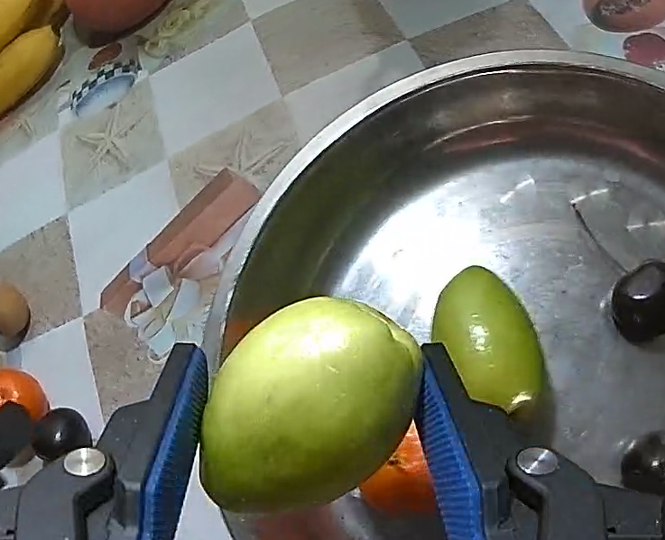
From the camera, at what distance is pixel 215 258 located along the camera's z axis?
244mm

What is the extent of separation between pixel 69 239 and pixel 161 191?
0.061m

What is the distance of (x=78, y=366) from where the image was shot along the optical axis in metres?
0.248

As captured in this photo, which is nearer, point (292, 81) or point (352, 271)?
point (352, 271)

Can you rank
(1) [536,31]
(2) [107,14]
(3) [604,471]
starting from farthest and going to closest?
(2) [107,14] → (1) [536,31] → (3) [604,471]

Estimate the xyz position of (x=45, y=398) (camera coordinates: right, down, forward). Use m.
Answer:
(-0.139, 0.066, 0.240)

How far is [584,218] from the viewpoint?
202 millimetres

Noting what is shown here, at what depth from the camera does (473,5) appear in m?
0.245

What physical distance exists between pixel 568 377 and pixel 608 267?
45 millimetres

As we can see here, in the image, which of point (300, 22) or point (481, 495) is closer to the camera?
point (481, 495)

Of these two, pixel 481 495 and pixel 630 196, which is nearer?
pixel 481 495

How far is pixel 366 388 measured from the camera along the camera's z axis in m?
0.098

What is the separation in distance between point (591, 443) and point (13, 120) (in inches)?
14.87

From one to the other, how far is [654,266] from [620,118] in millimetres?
60

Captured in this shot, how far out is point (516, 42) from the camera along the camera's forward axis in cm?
23.2

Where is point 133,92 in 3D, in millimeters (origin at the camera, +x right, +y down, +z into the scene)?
(-114, -100, 290)

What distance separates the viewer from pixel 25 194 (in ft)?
0.956

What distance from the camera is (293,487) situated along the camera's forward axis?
9.8 centimetres

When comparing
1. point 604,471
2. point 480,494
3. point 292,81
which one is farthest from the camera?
point 292,81

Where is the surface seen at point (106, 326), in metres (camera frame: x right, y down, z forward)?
(-0.108, 0.029, 0.250)

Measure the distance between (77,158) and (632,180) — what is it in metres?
0.283

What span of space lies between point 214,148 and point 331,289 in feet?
0.318

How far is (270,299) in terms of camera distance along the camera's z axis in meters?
0.209
